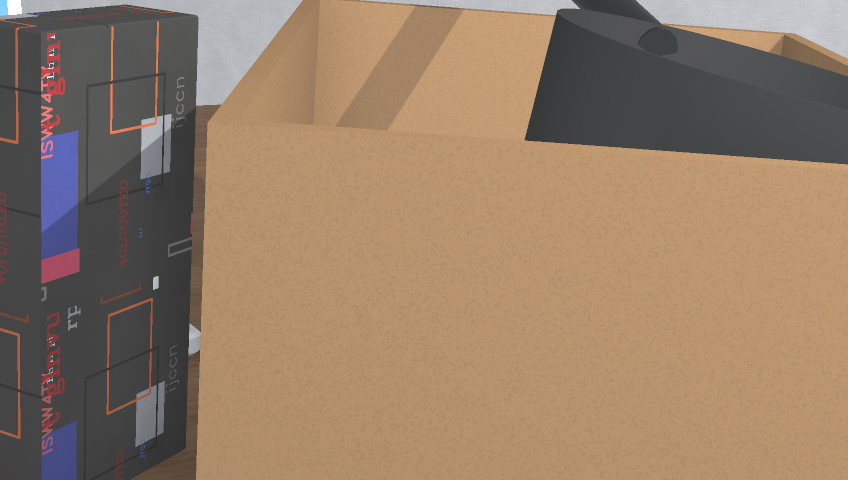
- In terms of depth, which comes first from the camera: pixel (250, 274) or pixel (489, 4)?
A: pixel (489, 4)
B: pixel (250, 274)
- B
- In terms of depth, which comes first from the camera: pixel (173, 337) or pixel (280, 247)?
A: pixel (280, 247)
B: pixel (173, 337)
- A
- From the camera, how far is pixel (375, 281)?
A: 69 cm
B: 164 cm
C: 106 cm
D: 45 cm
- D
- How far does pixel (265, 404) lie from the point of view of this shot?
A: 46 cm
B: 31 cm
- A
